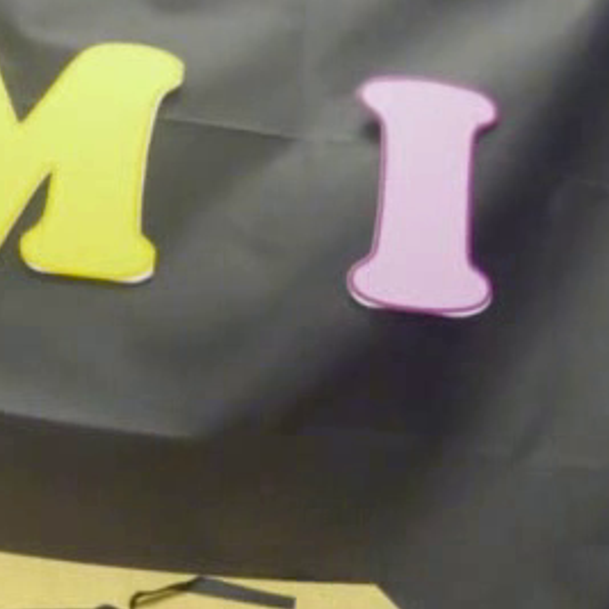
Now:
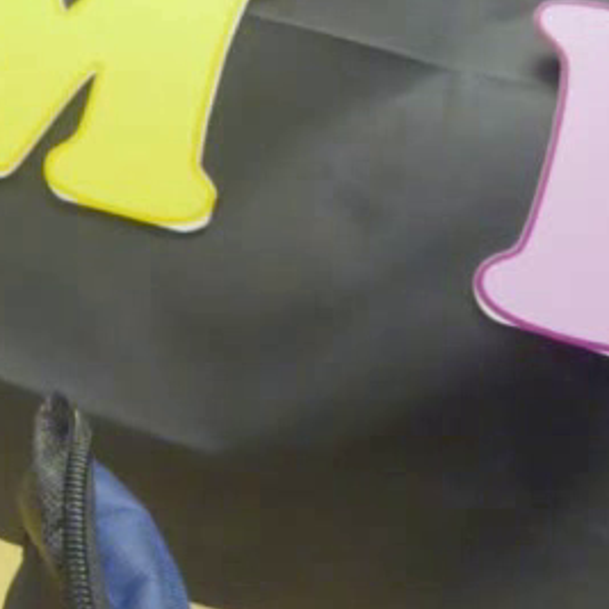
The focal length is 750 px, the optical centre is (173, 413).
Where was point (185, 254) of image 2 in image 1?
[139, 298]
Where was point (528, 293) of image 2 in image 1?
[383, 284]
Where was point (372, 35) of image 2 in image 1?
[247, 122]
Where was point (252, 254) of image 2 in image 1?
[187, 290]
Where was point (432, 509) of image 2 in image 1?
[356, 454]
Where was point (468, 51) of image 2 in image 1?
[315, 124]
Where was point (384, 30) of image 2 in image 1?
[254, 117]
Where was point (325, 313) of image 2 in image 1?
[250, 325]
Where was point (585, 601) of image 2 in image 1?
[486, 500]
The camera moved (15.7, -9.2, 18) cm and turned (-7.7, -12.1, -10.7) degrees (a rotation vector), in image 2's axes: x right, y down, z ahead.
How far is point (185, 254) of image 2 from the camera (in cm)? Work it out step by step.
Match in image 1: (139, 298)
Lens distortion: too large to triangulate
Depth ≈ 58.3 cm
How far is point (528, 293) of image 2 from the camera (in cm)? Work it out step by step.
Match in image 1: (383, 284)
Lens distortion: too large to triangulate
Depth ≈ 50.1 cm
